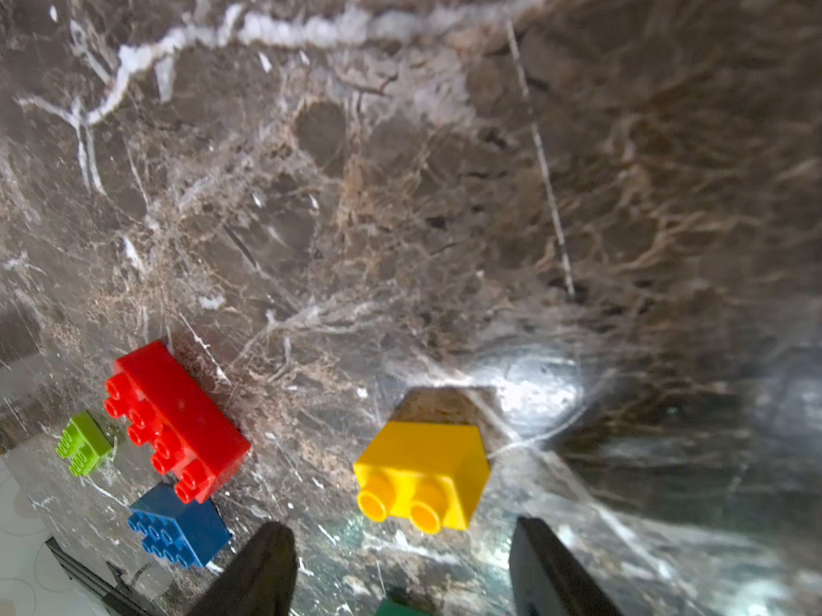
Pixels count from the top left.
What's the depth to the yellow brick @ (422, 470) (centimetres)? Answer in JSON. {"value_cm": 10.0}
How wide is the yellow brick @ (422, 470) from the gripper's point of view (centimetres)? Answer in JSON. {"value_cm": 3.6}
